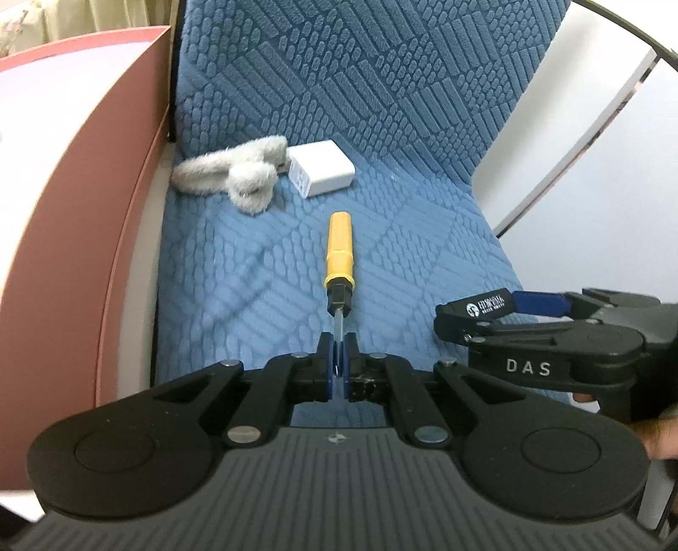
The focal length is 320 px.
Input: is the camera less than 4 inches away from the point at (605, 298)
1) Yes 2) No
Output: 2
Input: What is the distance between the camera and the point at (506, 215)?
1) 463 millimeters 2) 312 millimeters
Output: 1
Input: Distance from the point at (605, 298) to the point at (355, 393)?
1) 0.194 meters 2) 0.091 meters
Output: 1
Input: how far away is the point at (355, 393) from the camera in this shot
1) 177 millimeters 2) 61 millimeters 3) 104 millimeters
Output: 3
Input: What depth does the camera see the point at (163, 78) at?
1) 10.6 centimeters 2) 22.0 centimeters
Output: 2
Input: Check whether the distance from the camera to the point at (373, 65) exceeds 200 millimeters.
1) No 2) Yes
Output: 2
